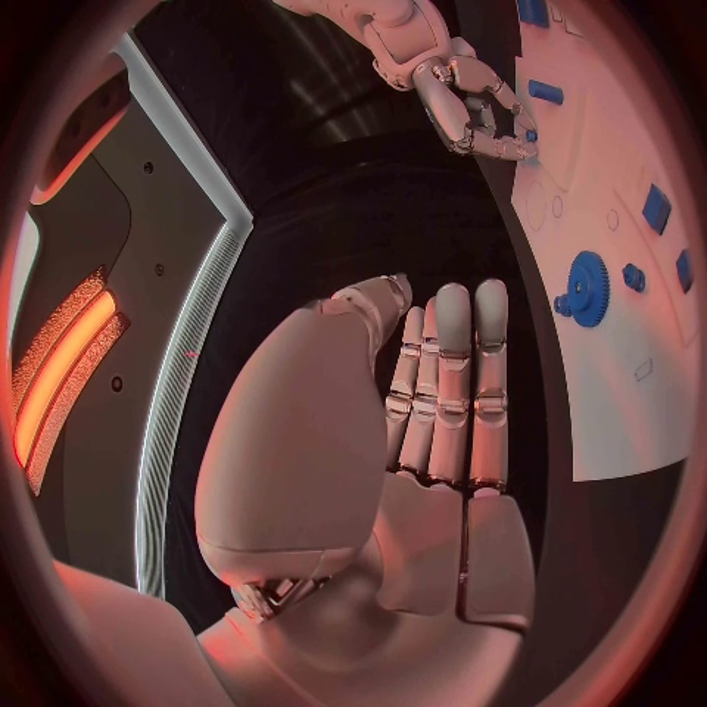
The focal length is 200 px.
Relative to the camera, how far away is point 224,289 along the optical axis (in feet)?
4.25

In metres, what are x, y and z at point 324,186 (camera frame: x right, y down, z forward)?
(-0.223, -0.965, 1.225)

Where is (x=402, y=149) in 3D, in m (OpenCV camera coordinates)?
(0.299, -1.050, 0.996)

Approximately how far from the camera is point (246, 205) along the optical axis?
1423mm

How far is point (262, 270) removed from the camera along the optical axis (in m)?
1.15

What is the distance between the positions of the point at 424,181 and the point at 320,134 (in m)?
0.76

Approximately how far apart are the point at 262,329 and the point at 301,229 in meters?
0.58

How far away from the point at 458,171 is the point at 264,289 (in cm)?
120.4

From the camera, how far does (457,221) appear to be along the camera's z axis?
0.71 meters

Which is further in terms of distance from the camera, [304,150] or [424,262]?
[304,150]

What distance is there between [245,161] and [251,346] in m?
1.26

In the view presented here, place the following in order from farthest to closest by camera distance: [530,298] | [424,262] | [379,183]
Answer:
[379,183]
[424,262]
[530,298]

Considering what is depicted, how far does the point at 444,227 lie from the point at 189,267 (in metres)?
1.56

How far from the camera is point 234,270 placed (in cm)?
133.8

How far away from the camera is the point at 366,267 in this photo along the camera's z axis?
819 millimetres

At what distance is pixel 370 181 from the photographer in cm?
103.2

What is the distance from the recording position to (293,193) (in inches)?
54.06

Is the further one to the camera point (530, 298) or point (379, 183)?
point (379, 183)

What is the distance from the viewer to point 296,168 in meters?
1.22

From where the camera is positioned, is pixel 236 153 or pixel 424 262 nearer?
pixel 424 262

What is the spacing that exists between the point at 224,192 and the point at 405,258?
1.54m

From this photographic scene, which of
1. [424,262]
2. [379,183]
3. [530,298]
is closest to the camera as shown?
[530,298]

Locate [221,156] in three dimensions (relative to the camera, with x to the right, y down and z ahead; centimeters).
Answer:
(-109.4, -129.2, 109.2)
